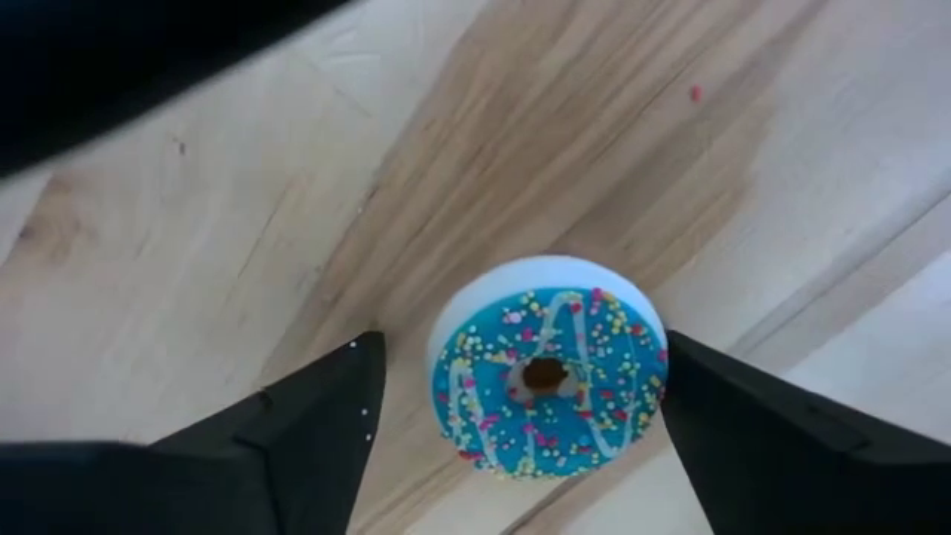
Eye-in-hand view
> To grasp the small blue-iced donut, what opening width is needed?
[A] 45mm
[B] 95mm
A
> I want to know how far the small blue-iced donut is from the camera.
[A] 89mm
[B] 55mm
A
